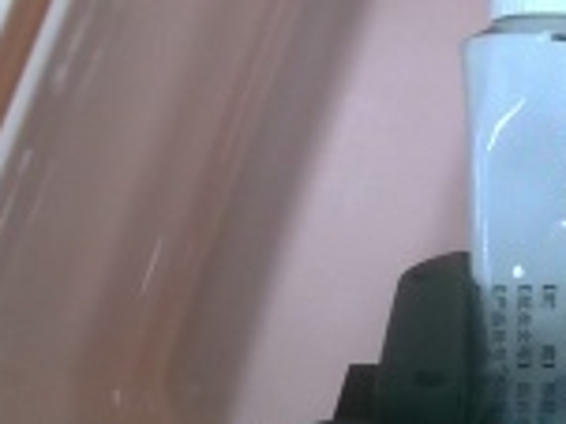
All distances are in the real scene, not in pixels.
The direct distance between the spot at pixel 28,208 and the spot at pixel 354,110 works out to 13 centimetres.
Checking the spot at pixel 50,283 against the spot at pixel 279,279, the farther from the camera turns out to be the spot at pixel 279,279.
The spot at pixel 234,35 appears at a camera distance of 27 centimetres.
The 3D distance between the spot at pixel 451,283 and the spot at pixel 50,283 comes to 12 centimetres.
